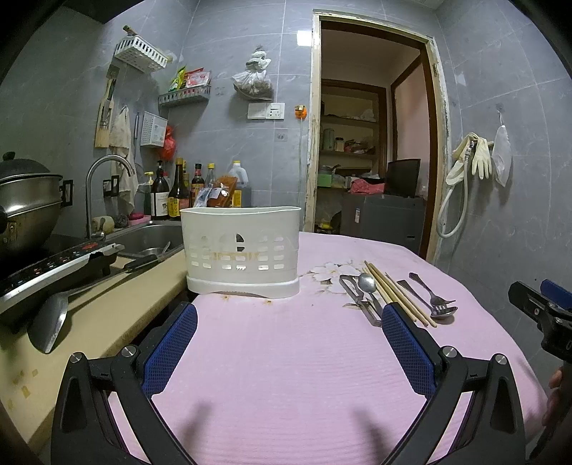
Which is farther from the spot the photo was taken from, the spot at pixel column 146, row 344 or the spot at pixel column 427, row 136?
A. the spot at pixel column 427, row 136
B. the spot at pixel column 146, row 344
A. the spot at pixel column 427, row 136
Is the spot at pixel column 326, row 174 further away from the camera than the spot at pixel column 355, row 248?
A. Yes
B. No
A. Yes
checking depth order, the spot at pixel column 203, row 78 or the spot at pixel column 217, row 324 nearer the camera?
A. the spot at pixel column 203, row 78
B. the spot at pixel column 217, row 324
B. the spot at pixel column 217, row 324
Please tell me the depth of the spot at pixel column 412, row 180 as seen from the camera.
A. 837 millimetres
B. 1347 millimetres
B. 1347 millimetres
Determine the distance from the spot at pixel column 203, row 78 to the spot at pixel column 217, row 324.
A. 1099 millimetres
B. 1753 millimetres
A. 1099 millimetres
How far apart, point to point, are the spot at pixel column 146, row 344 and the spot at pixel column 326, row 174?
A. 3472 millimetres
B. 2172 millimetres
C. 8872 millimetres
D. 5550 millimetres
B. 2172 millimetres
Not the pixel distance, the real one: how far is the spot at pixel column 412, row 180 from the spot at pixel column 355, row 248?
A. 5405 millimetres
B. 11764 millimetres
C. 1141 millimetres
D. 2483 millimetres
C. 1141 millimetres
